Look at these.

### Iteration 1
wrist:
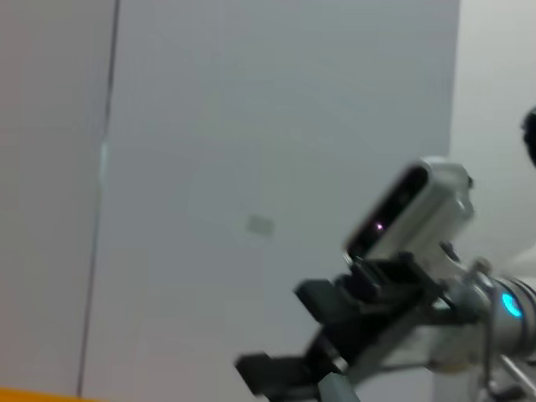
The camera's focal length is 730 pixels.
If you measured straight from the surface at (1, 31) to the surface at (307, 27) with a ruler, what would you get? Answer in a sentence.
They're about 0.349 meters apart.

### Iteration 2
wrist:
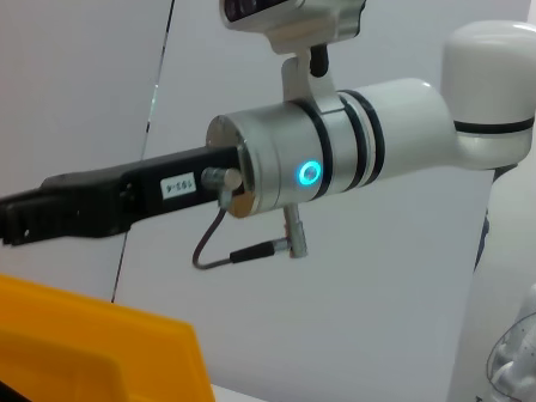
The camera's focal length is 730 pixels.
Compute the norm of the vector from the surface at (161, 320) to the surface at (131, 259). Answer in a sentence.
I get 0.350 meters.
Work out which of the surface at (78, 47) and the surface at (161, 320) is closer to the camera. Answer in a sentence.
The surface at (161, 320) sits closer.
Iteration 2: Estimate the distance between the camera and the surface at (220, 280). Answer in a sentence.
Its depth is about 0.861 meters.
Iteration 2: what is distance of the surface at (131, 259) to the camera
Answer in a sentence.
It's about 0.875 meters away.
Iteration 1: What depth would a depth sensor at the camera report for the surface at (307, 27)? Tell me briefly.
About 0.843 meters.
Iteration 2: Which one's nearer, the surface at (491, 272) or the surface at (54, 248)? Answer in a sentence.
I'd say the surface at (54, 248).
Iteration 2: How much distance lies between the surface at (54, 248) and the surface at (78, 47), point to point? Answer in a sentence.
I get 0.202 meters.
